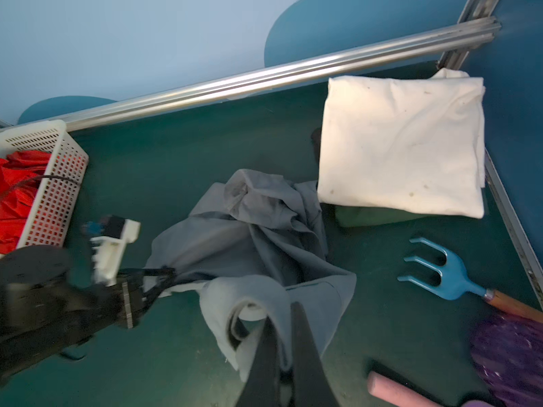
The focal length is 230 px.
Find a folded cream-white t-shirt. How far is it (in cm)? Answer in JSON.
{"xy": [404, 141], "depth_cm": 37.7}
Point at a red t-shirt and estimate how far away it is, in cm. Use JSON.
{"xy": [22, 197], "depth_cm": 48.5}
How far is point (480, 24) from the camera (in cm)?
42.8
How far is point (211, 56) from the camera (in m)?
0.502
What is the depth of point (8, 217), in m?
0.474
